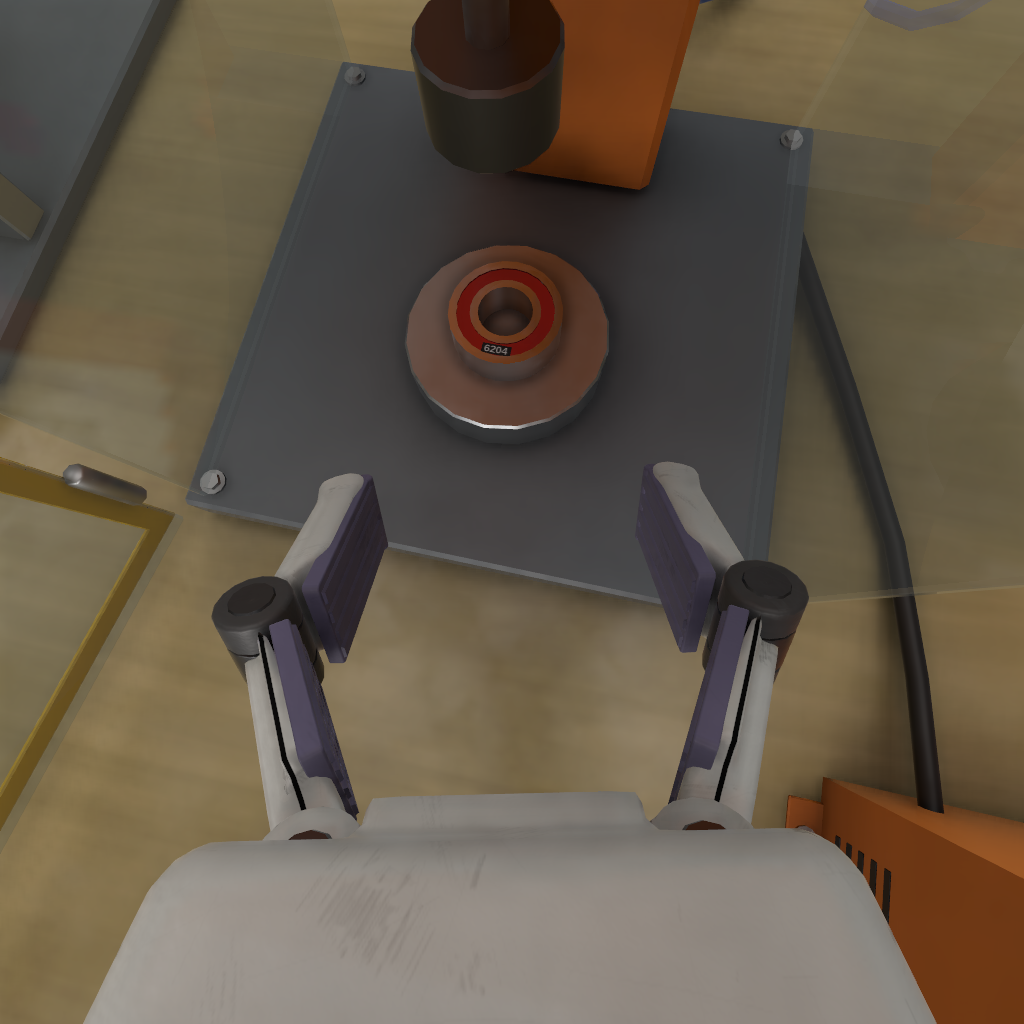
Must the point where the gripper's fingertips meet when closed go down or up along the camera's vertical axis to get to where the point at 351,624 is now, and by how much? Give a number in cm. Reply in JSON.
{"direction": "down", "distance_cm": 2.3}

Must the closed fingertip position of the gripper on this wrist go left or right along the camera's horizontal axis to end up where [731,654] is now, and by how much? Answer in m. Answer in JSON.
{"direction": "right", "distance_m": 0.037}

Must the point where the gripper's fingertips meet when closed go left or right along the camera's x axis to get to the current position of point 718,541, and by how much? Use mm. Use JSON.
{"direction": "right", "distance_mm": 44}

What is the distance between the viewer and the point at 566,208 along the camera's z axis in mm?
259

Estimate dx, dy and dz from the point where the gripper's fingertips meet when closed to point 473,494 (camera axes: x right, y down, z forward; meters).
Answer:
(-0.017, -0.011, 0.091)

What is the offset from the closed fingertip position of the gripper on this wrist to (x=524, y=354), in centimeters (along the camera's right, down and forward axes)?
(0.6, -6.6, 6.7)

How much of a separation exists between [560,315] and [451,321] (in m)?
0.044

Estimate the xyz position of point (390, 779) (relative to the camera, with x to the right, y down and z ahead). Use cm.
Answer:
(-5.3, 11.6, 22.1)

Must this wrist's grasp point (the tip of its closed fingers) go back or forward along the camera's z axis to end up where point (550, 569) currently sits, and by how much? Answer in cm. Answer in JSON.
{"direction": "forward", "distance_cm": 8.3}

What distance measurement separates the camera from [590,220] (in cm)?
25.7

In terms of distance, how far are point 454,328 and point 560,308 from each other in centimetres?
4.4

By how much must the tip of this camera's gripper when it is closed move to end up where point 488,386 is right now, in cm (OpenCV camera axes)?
(-0.9, -5.6, 8.0)

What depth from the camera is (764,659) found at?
3.59 inches

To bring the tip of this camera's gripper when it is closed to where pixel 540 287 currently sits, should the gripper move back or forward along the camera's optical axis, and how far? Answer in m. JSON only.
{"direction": "forward", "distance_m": 0.074}

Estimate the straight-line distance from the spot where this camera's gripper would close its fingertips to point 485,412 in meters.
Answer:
0.090

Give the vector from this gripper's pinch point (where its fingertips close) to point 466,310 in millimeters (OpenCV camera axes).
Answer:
(-18, -86, 72)

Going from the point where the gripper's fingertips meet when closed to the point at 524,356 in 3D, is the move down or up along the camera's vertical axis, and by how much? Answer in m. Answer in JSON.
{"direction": "up", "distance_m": 0.065}

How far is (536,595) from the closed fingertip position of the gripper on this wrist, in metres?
0.107

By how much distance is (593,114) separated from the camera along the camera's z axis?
224 mm

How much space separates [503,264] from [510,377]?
0.154ft
